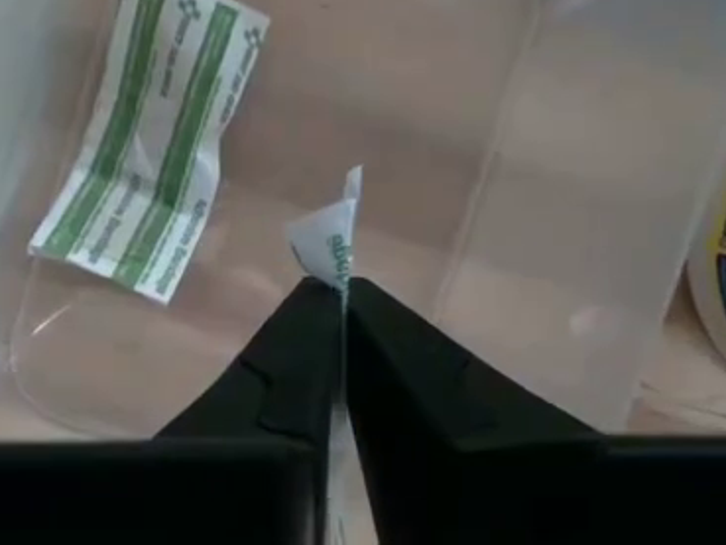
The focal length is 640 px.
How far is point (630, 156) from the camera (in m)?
0.193
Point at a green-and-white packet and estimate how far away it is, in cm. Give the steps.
Pixel: (122, 227)
Endpoints: (94, 112), (217, 154)
Apparent size = √((217 - 94)² + (154 - 112)²) = 130 px
Real size ≈ 3.7 cm
Distance = focal length · real size / apparent size = 640 · 3.7 / 130 = 18.2 cm
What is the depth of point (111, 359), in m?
0.191
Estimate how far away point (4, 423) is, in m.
0.189
